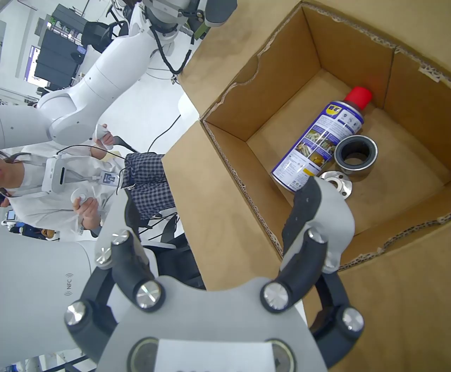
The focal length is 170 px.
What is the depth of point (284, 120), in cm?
36.8
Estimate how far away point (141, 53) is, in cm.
32.3
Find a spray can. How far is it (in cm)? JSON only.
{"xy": [340, 119], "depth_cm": 24.6}
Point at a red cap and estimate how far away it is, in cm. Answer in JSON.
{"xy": [359, 96], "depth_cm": 24.1}
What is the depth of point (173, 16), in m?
0.252
